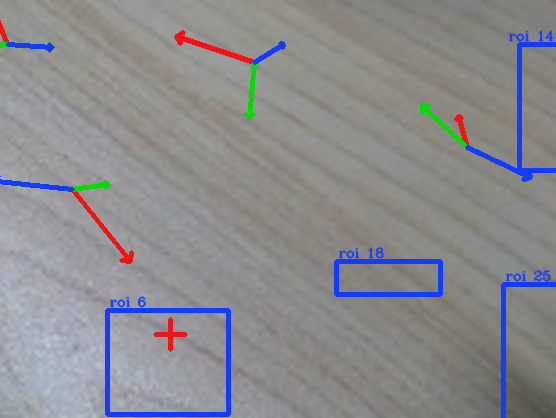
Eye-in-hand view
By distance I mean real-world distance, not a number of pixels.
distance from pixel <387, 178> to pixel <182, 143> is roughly three centimetres
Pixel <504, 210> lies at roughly twelve centimetres from the camera.
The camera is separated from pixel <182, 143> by twelve centimetres.
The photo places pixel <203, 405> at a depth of ten centimetres.
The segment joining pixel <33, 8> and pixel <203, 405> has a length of seven centimetres.
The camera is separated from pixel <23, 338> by ten centimetres.
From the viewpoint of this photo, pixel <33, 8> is thirteen centimetres away.
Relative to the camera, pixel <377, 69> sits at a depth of thirteen centimetres.
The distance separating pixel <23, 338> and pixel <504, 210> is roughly seven centimetres.
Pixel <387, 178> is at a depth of twelve centimetres.
